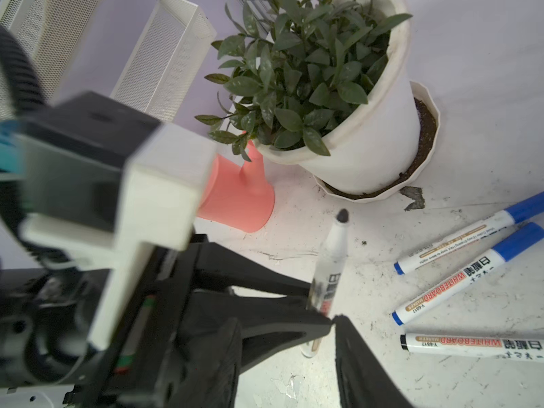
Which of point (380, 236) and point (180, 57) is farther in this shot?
point (180, 57)

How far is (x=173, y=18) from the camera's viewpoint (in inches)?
19.52

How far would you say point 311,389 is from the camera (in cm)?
26.4

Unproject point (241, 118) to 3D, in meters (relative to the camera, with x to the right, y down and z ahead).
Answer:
(-0.028, -0.076, 0.216)

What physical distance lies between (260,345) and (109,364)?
71 millimetres

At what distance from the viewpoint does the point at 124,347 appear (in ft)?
0.329

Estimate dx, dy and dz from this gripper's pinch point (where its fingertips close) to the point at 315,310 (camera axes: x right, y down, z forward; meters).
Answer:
(0.020, 0.008, 0.033)

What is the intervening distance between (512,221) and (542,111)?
0.342ft

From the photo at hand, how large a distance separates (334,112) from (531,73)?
21.7 cm

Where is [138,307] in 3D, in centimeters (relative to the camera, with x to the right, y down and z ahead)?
(-6.2, 4.5, 11.2)

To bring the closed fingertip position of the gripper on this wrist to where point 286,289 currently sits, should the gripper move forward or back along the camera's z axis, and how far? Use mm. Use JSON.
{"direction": "forward", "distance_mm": 40}

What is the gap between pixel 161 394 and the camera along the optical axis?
91 mm

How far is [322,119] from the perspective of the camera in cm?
17.0

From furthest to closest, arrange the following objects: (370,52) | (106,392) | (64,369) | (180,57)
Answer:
1. (180,57)
2. (370,52)
3. (64,369)
4. (106,392)

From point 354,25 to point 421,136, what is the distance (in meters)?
0.149

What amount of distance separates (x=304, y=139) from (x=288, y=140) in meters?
0.017

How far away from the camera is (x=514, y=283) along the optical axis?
0.587 ft

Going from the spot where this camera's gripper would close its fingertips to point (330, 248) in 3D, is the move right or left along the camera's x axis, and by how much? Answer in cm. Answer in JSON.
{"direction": "right", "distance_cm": 2.3}

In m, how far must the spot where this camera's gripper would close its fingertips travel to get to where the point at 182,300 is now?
0.050

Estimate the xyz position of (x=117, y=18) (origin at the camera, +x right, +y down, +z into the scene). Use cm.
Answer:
(-31.0, -35.2, 47.0)

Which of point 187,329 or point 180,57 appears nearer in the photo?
point 187,329

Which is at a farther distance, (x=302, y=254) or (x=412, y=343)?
(x=302, y=254)

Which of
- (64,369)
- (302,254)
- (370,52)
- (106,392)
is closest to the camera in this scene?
(106,392)

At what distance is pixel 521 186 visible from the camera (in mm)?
191

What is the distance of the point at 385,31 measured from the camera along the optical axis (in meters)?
0.161

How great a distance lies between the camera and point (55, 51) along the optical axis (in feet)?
1.184

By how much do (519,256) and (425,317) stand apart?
3.56 inches
